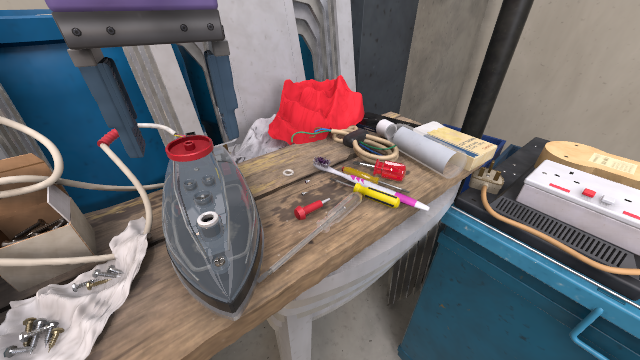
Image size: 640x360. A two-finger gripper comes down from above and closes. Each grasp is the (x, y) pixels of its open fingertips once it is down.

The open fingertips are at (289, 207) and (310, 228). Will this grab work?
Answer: Yes

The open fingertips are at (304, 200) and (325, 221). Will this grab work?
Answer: No

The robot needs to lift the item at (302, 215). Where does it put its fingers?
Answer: [[293, 224], [333, 199]]

